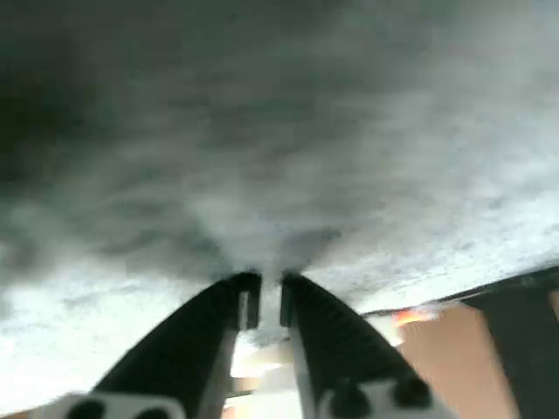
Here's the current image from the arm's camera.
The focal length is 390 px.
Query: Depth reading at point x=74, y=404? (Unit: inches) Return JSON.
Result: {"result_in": 2.8}
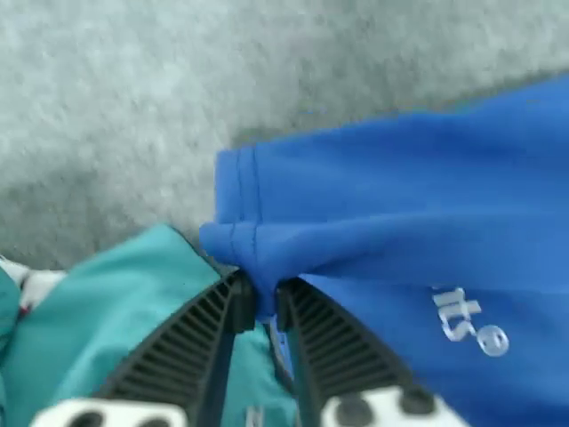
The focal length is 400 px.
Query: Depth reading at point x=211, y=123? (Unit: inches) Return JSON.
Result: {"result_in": 8.2}
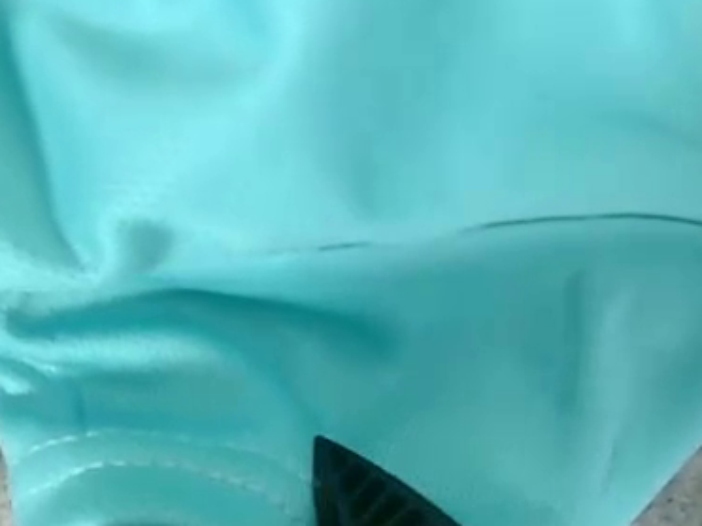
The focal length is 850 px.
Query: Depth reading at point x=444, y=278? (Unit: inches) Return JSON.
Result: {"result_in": 5.3}
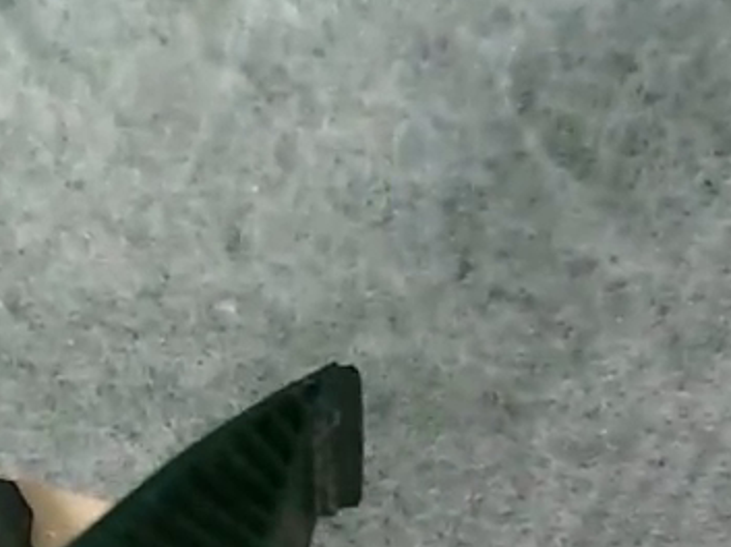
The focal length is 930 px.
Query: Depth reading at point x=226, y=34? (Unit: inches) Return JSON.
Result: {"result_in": 4.9}
